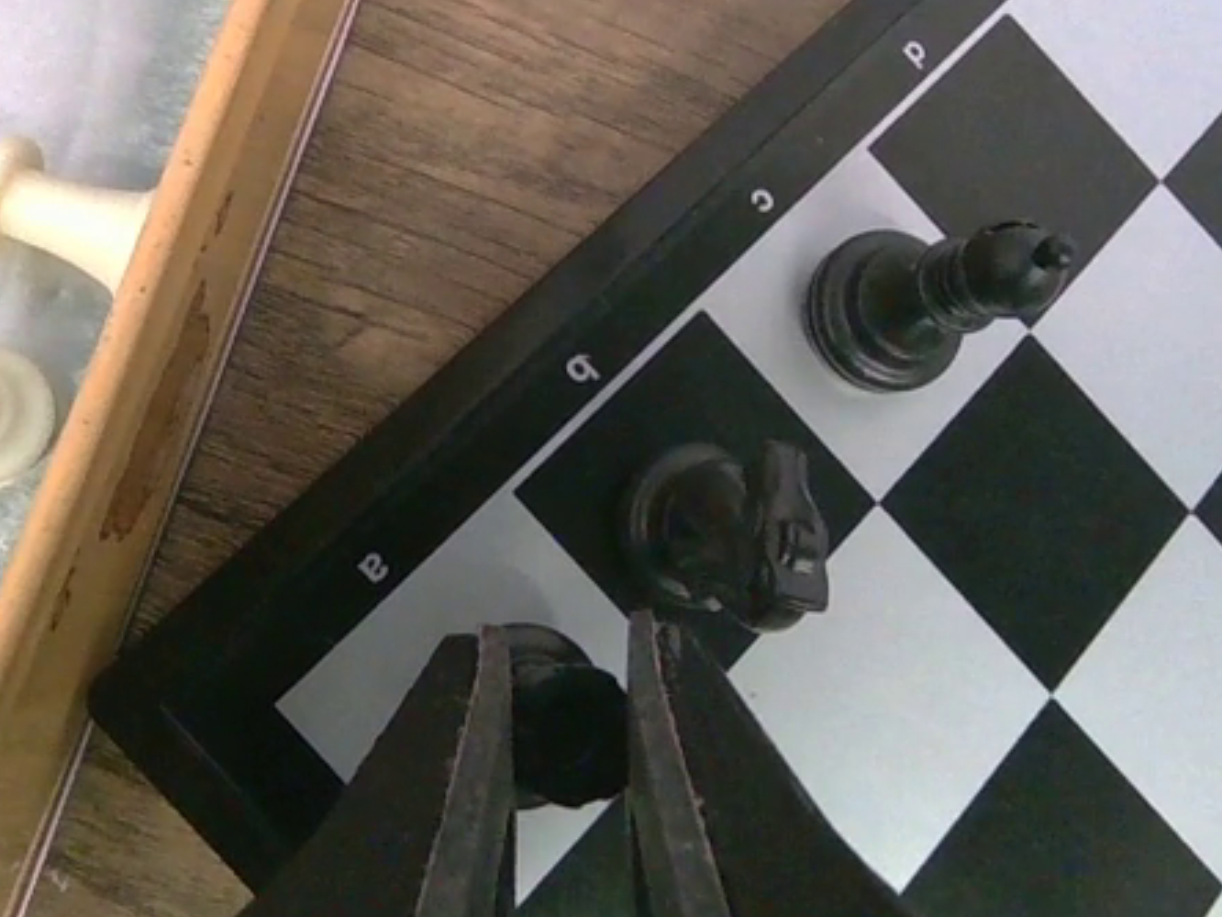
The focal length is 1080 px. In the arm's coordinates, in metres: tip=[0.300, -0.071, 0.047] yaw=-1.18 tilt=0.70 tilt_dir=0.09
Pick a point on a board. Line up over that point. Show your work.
Board: at (1107, 703)
Spot straight below the gripper: (571, 694)
Gap right in the image: about 0.073 m
Gap up in the image: about -0.007 m
Image right, in the arm's axes = (cos(yaw), sin(yaw)) = (cos(-1.18), sin(-1.18)) = (0.381, -0.925)
Image up, in the arm's axes = (-sin(yaw), cos(yaw)) = (0.925, 0.381)
Move = gap right * image right + gap up * image up = 0.073 * (0.381, -0.925) + (-0.007) * (0.925, 0.381) = (0.021, -0.070) m
Target = tip + move = (0.300, -0.071) + (0.021, -0.070) = (0.321, -0.141) m
Length of the move = sqrt(0.021^2 + (-0.070)^2) = 0.073 m
Lined up to begin with (within 0.02 m)? 0.073 >= 0.02, so no
